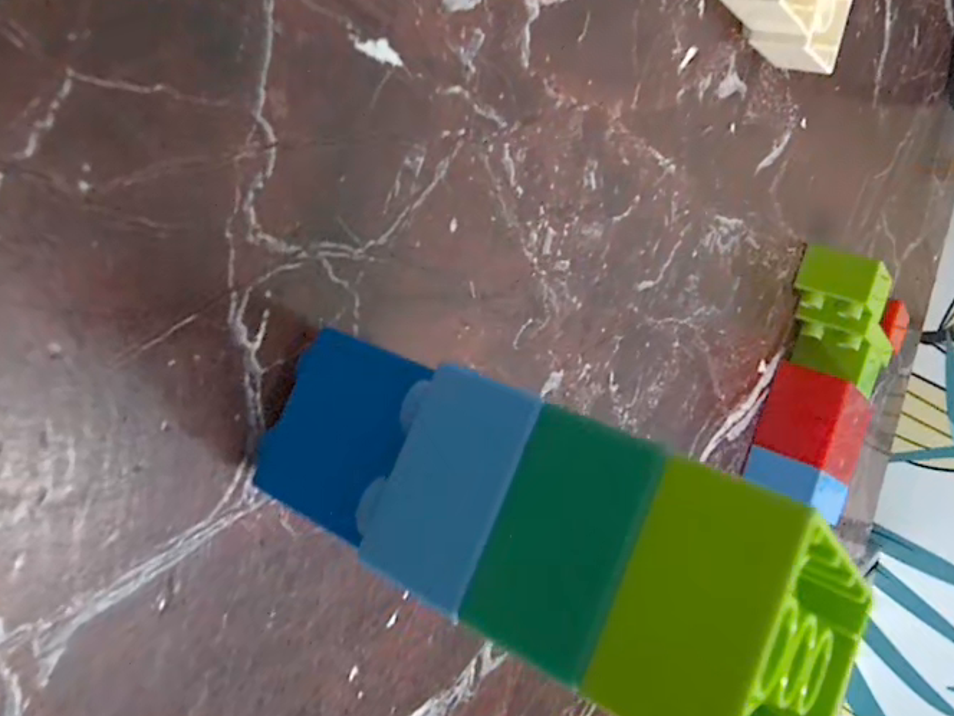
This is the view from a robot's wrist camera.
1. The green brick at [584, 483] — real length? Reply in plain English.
Measured along its longest side, the green brick at [584, 483] is about 3.1 centimetres.
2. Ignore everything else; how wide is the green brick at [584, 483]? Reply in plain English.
Edge to edge, the green brick at [584, 483] spans 1.8 centimetres.
